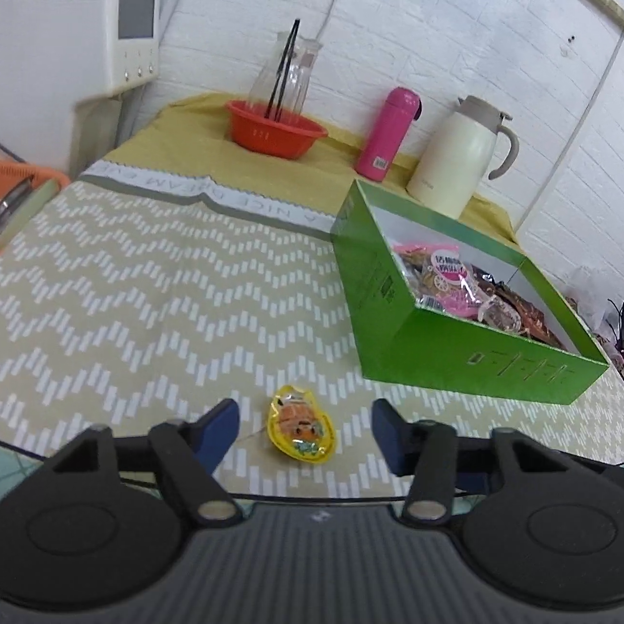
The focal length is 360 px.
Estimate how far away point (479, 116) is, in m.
0.569
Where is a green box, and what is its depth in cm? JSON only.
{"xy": [407, 343], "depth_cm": 22.5}
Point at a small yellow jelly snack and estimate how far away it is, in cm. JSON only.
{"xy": [300, 430], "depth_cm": 17.5}
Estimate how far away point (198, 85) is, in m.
0.562
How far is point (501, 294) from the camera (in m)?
0.356
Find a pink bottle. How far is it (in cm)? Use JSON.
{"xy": [402, 107], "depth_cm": 57.8}
